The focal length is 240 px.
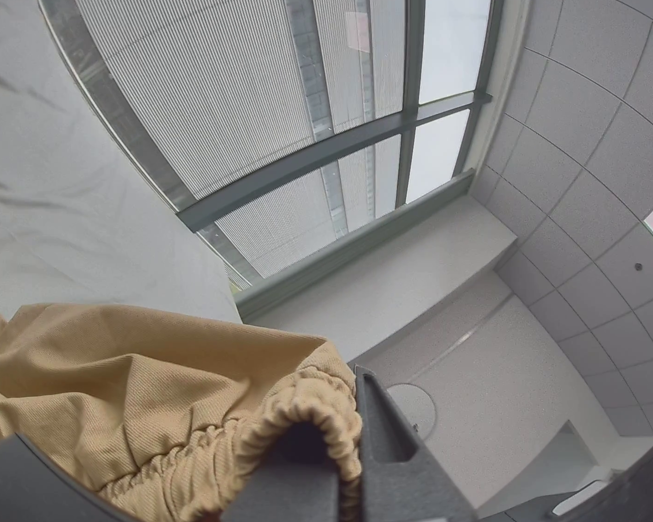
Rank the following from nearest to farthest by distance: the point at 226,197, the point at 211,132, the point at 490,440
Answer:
1. the point at 211,132
2. the point at 226,197
3. the point at 490,440

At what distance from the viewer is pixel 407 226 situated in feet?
7.59

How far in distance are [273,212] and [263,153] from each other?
39.2cm

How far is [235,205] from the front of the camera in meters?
1.30

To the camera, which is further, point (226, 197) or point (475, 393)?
point (475, 393)

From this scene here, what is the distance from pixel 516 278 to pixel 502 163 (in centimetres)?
138.7

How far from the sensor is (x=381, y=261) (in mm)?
2242

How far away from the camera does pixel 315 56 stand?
0.97 meters

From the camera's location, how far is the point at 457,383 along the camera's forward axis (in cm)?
219.4

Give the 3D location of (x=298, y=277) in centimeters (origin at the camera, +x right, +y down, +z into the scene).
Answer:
(-23.4, 13.8, 200.6)

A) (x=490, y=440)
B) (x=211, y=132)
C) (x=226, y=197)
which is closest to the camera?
(x=211, y=132)

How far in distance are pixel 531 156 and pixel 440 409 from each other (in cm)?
257.4

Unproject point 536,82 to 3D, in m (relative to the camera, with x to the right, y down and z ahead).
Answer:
(1.528, -1.298, 1.081)

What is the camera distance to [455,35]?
109.7cm

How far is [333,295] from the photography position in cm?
215.6

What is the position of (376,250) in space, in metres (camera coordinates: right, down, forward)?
(0.484, -0.100, 2.297)

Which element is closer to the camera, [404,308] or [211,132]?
[211,132]

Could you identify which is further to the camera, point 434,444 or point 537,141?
point 434,444

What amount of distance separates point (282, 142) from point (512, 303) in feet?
9.90

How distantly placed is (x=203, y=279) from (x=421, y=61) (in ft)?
5.98

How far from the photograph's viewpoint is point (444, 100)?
60.33 inches

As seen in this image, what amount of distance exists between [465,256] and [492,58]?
1.84 metres

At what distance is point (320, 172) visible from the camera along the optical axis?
1.50 metres
